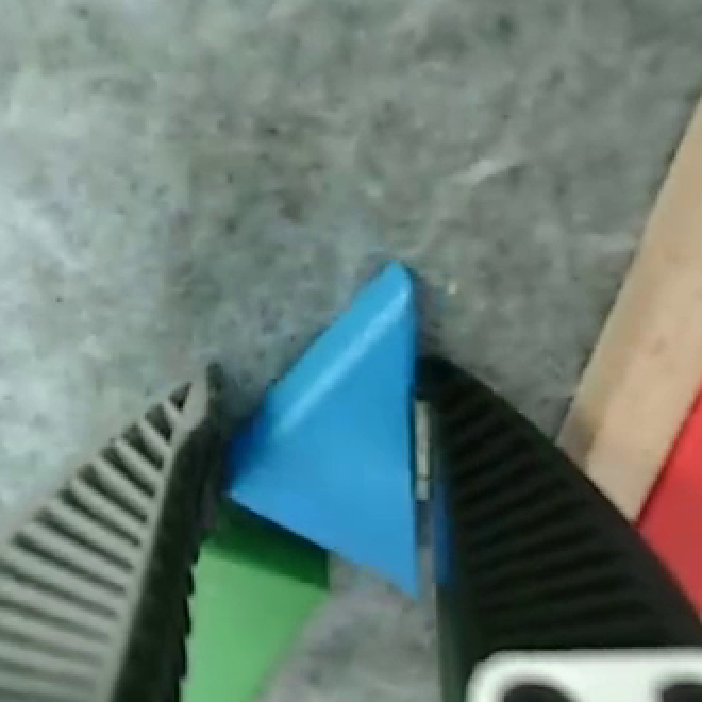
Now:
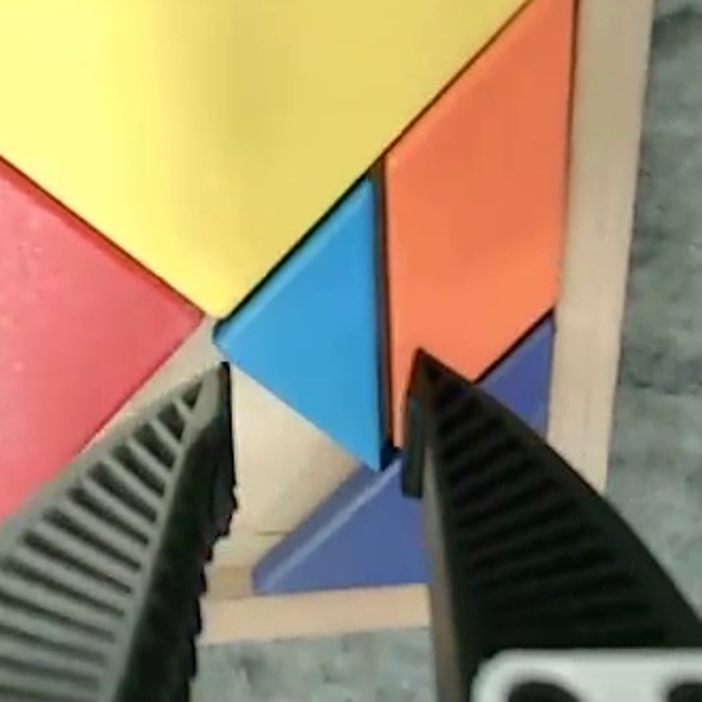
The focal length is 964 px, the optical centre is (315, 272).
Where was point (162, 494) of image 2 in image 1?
on the gripper
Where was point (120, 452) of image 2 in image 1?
on the gripper
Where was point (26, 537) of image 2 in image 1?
on the gripper
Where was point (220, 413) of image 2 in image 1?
on the gripper
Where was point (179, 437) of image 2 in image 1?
on the gripper
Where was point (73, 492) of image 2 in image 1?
on the gripper
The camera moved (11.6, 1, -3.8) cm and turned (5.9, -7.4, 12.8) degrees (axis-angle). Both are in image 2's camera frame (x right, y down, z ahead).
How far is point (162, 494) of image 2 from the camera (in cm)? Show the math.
Same point in image 1: it moves with the camera, so can't triangulate
Depth by eye ≈ 9.9 cm
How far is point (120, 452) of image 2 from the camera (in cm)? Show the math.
Same point in image 1: it moves with the camera, so can't triangulate
Depth by eye ≈ 10.3 cm
